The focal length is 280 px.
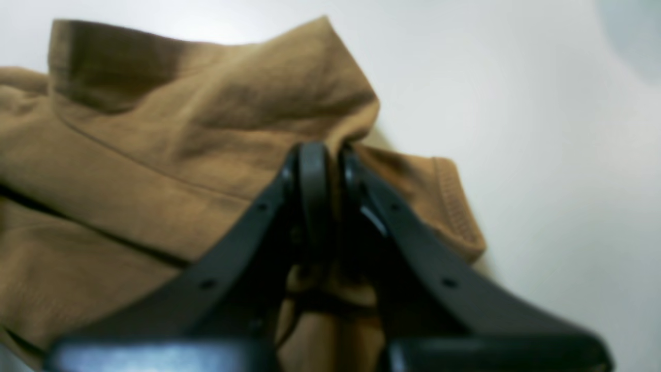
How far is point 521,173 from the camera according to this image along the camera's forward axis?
0.143 m

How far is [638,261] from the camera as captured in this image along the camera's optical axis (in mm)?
134

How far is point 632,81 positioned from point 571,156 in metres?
0.060

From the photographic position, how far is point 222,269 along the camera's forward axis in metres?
0.062

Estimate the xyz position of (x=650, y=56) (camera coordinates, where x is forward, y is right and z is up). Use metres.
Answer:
(0.155, 0.180, 0.073)

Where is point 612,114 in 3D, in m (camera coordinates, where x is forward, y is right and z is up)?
(0.149, 0.150, 0.038)

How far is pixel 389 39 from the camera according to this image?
0.159 m

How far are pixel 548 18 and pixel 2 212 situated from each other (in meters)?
0.300

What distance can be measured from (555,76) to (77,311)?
10.26 inches

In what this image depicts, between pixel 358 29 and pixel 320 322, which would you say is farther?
pixel 358 29

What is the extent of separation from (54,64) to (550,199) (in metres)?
0.245

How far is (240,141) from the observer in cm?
13.3

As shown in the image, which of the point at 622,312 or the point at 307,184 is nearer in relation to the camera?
the point at 307,184

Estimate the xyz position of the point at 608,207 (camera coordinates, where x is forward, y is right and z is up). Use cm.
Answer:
(13.9, 13.8, -1.0)

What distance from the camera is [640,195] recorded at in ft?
0.459

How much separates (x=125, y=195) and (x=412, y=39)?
0.550 ft

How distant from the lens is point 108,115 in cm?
13.8

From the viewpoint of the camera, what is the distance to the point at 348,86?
125 mm

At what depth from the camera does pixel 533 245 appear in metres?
0.136

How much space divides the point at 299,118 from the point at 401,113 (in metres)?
0.056

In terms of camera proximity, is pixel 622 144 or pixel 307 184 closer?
pixel 307 184
